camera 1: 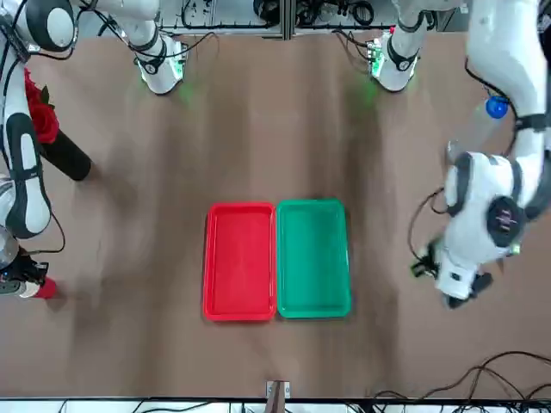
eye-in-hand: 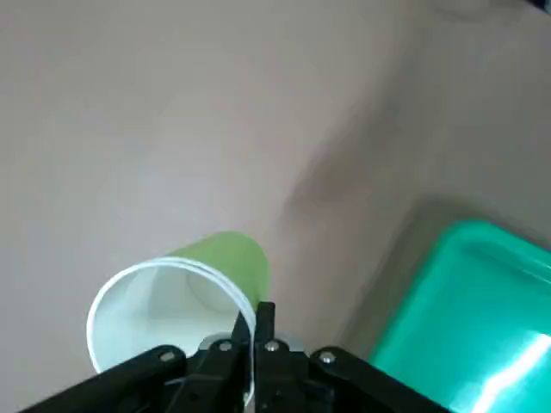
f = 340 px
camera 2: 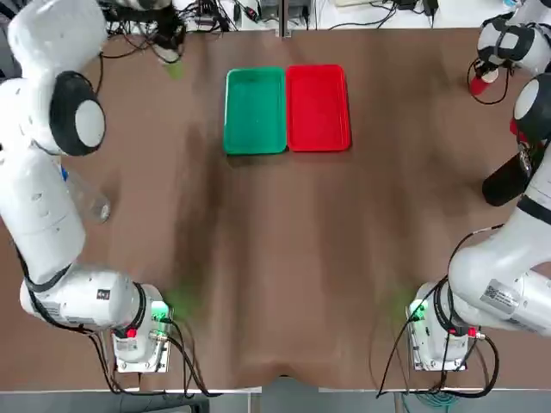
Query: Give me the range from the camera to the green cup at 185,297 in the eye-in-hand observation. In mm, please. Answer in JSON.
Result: {"estimate_mm": 185}
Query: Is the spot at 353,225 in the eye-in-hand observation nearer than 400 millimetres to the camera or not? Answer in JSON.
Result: {"estimate": true}
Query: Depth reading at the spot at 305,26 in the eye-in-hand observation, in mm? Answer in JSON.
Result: {"estimate_mm": 280}
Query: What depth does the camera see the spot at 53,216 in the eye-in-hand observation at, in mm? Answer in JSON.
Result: {"estimate_mm": 317}
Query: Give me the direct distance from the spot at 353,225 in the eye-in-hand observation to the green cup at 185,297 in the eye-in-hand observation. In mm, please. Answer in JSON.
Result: {"estimate_mm": 169}
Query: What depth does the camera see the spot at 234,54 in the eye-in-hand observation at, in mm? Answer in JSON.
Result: {"estimate_mm": 287}
